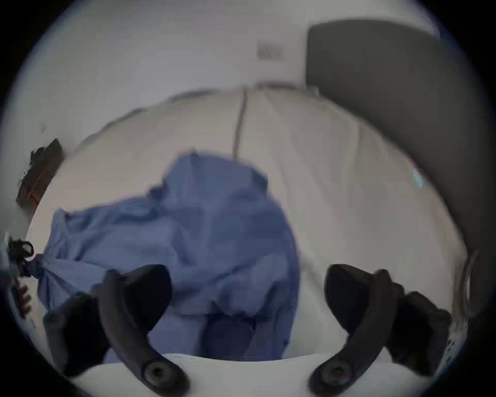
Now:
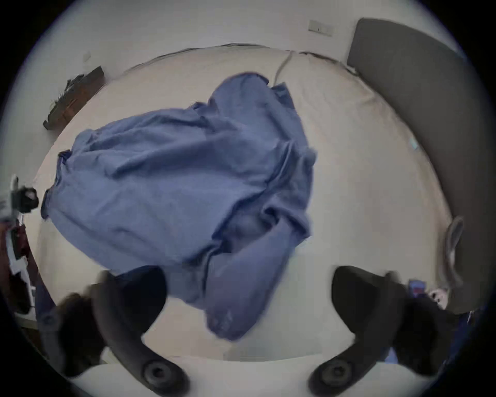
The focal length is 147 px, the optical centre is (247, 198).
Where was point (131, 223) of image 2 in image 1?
out of view
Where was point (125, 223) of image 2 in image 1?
out of view
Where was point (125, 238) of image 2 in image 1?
out of view
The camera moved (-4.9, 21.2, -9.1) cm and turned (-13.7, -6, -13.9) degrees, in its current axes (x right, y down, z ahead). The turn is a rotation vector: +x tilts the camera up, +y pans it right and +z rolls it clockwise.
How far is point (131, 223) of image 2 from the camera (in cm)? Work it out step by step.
In image 1: out of view, so can't triangulate
Depth ≈ 18.1 cm
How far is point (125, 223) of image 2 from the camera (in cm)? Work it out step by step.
In image 1: out of view, so can't triangulate
Depth ≈ 18.1 cm
